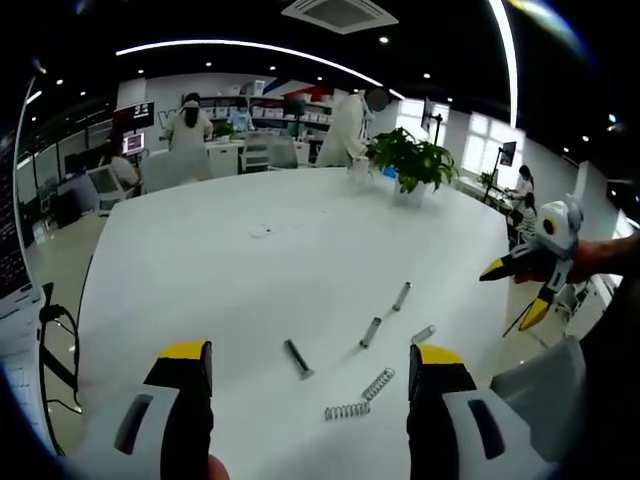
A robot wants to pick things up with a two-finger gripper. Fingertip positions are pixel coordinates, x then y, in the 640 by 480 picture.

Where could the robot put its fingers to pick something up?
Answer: [[352, 332], [387, 335]]

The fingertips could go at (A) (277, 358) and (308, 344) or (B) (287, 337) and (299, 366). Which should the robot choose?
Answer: A

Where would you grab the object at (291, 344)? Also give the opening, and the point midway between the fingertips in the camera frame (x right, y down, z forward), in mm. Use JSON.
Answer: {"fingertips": [[286, 360], [305, 351]], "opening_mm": 30, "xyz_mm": [-24, 141, 254]}

